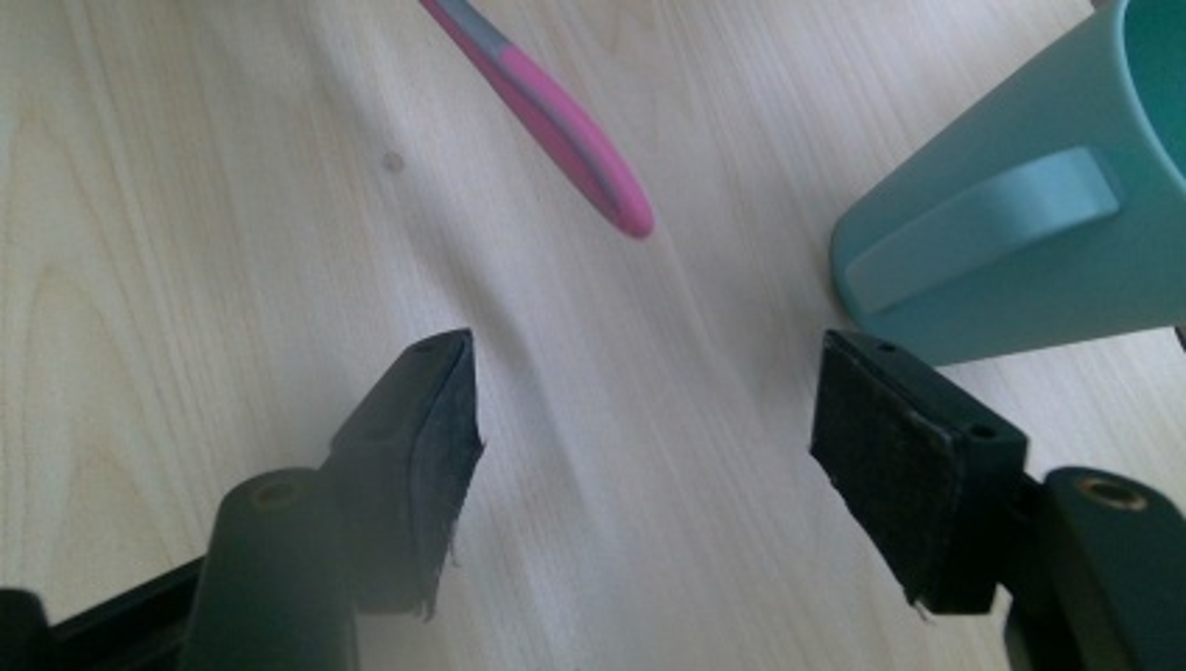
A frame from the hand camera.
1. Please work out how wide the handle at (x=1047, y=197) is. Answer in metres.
0.016 m
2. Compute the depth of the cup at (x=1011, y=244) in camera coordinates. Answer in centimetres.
13.0 cm
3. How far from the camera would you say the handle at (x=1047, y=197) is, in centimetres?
12.7 cm
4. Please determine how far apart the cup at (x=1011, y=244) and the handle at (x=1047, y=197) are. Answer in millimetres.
11 mm
